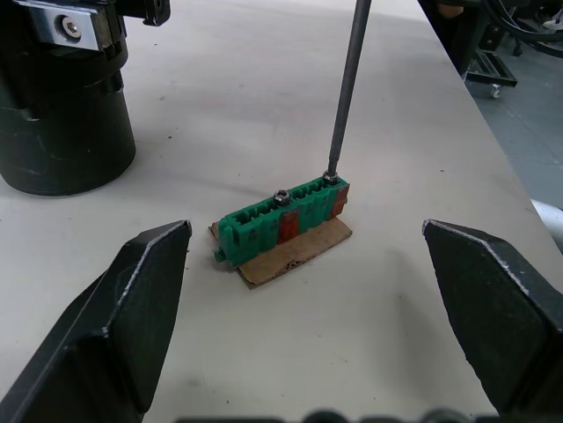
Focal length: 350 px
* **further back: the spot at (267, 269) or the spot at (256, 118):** The spot at (256, 118)
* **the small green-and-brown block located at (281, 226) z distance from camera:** 0.108 m
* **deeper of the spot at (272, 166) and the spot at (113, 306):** The spot at (272, 166)
